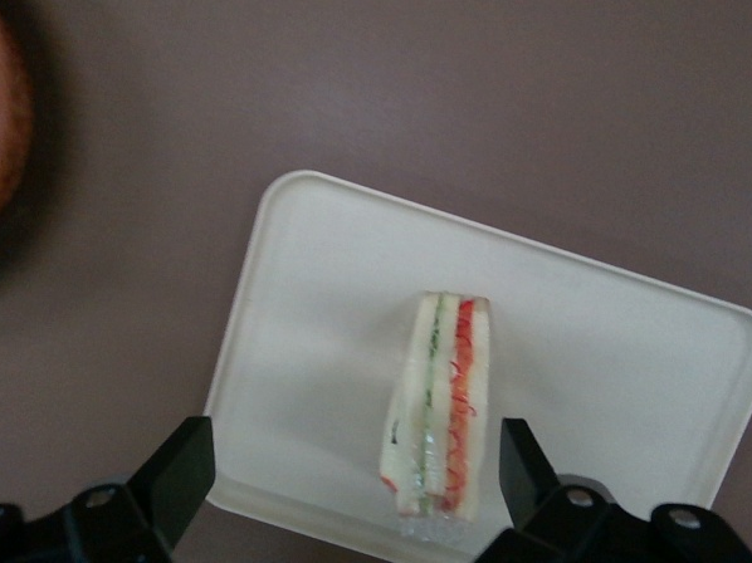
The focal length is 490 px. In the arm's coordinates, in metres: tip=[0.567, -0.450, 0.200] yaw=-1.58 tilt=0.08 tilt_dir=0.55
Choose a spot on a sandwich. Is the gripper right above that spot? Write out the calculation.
Sandwich: pixel (442, 426)
Where the gripper would land: (390, 312)
Offset right in the picture ~ 0.034 m
Offset up in the picture ~ -0.059 m
Picture right, in the arm's axes = (cos(yaw), sin(yaw)) = (cos(-1.58), sin(-1.58)) = (-0.009, -1.000)
Picture up, in the arm's axes = (-sin(yaw), cos(yaw)) = (1.000, -0.009)
Move = offset right * picture right + offset up * picture up = 0.034 * (-0.009, -1.000) + (-0.059) * (1.000, -0.009) = (-0.059, -0.033) m
Target = tip + move = (0.567, -0.450) + (-0.059, -0.033) = (0.508, -0.483) m
Length of the move = sqrt((-0.059)**2 + (-0.033)**2) = 0.068 m
Lined up (within 0.02 m)? 0.068 >= 0.02, so no
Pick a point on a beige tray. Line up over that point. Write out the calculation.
Beige tray: pixel (595, 351)
Where the gripper would land: (390, 312)
Offset right in the picture ~ 0.149 m
Offset up in the picture ~ -0.030 m
Picture right, in the arm's axes = (cos(yaw), sin(yaw)) = (cos(-1.58), sin(-1.58)) = (-0.009, -1.000)
Picture up, in the arm's axes = (-sin(yaw), cos(yaw)) = (1.000, -0.009)
Move = offset right * picture right + offset up * picture up = 0.149 * (-0.009, -1.000) + (-0.030) * (1.000, -0.009) = (-0.031, -0.149) m
Target = tip + move = (0.567, -0.450) + (-0.031, -0.149) = (0.536, -0.599) m
Length of the move = sqrt((-0.031)**2 + (-0.149)**2) = 0.152 m
Lined up before moving (within 0.02 m)? 0.152 >= 0.02, so no
